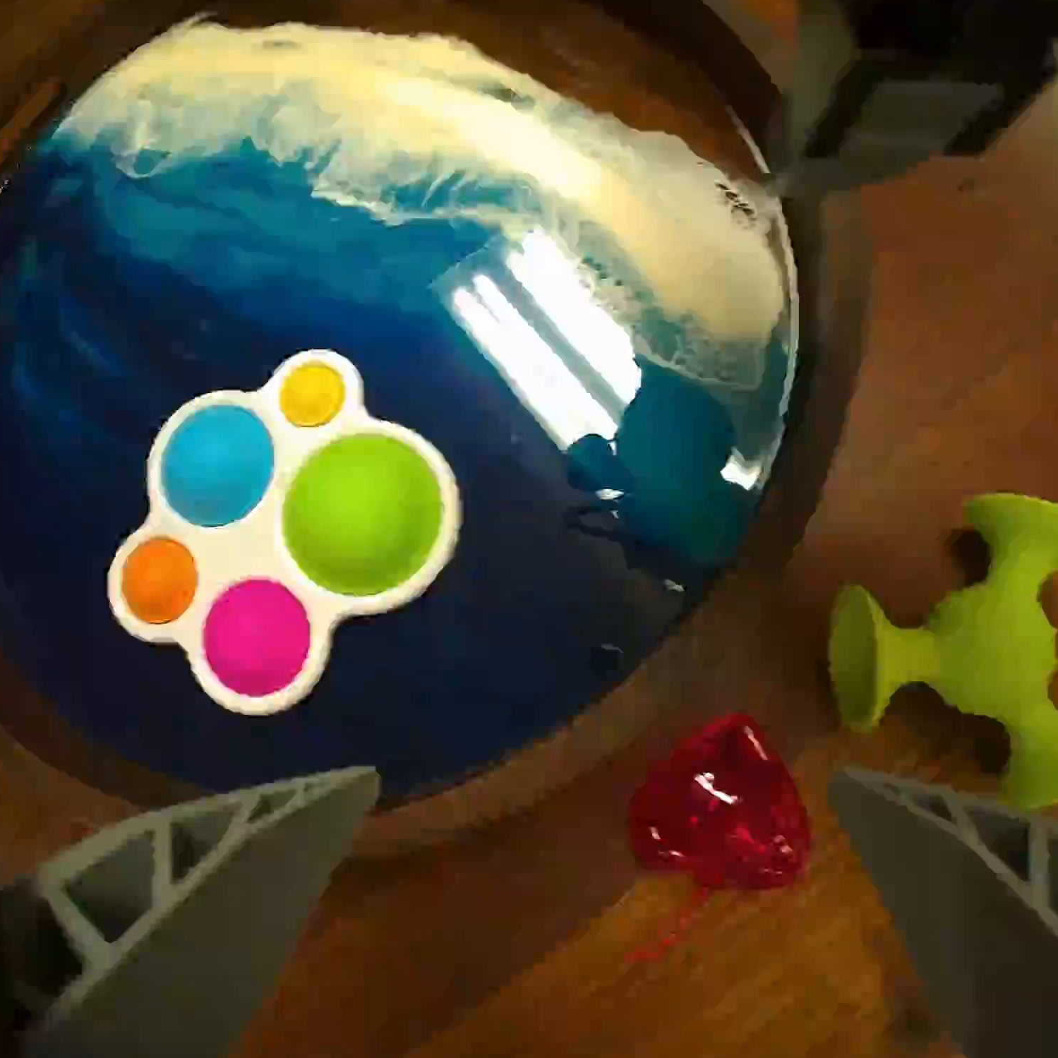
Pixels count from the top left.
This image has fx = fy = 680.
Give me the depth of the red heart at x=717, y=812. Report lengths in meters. About 0.236 meters.
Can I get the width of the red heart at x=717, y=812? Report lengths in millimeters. About 60 millimeters.
